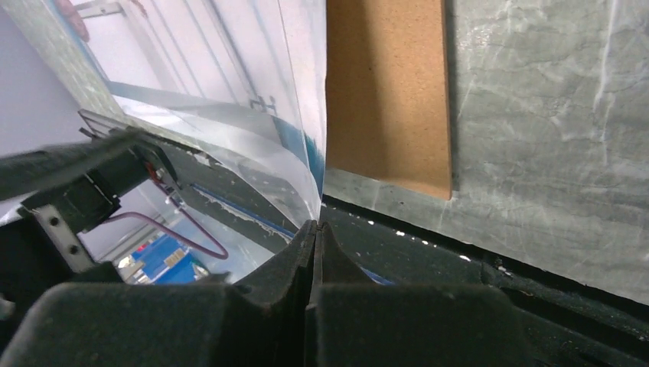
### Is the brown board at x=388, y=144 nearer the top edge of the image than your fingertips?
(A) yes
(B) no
(A) yes

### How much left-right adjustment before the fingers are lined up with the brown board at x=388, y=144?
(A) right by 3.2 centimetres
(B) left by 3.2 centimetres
(A) right by 3.2 centimetres

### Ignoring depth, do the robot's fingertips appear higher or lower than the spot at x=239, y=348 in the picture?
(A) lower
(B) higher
(B) higher

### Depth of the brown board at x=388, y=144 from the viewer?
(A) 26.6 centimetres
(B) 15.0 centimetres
(B) 15.0 centimetres

